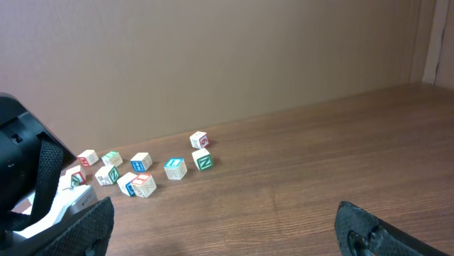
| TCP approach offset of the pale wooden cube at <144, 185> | 25.9 cm |
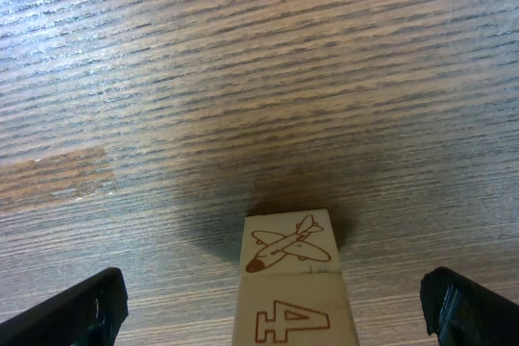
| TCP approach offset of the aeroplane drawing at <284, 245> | 0.9 cm |
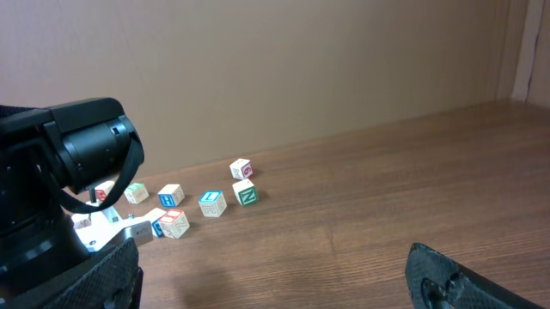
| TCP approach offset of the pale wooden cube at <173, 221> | 25.7 cm |
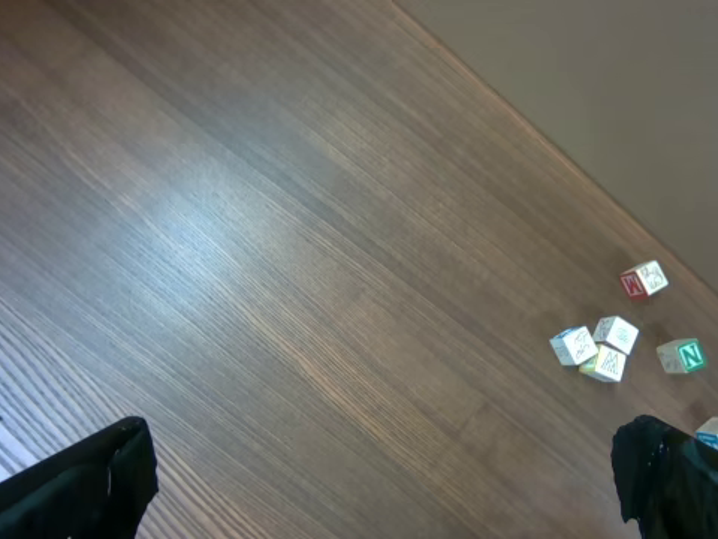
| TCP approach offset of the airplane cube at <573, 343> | 33.8 cm |
